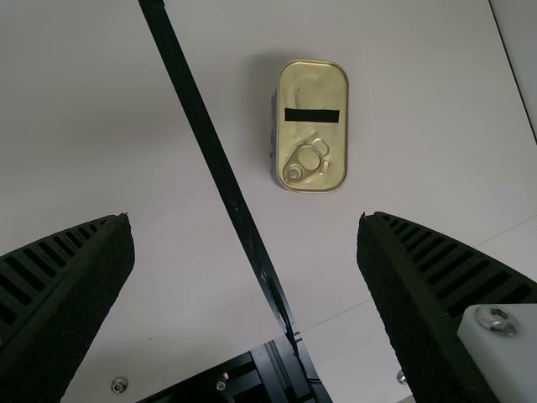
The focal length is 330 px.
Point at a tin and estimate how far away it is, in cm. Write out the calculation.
Position in the image: (310, 100)
Edge pixels: (308, 192), (311, 61)
Apparent size = √((311 − 308)² + (192 − 61)²) = 131 px
Real size ≈ 10.0 cm
Depth = focal length × real size ÷ apparent size = 330 × 10.0 ÷ 131 = 25.2 cm
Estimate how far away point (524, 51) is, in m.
0.32
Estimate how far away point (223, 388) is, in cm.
29.2
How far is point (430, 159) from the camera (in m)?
0.32
